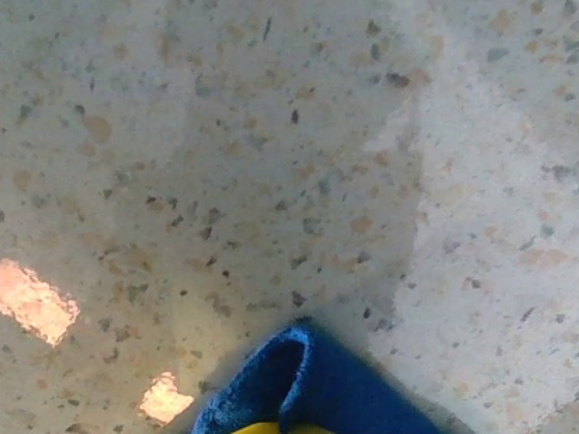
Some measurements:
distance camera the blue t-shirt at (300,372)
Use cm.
approx. 9.2 cm
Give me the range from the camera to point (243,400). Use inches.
approx. 3.7 in
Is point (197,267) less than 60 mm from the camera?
no
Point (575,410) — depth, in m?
approx. 0.102 m
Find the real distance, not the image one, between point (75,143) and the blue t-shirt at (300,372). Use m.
approx. 0.052 m
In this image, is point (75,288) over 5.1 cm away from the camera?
yes
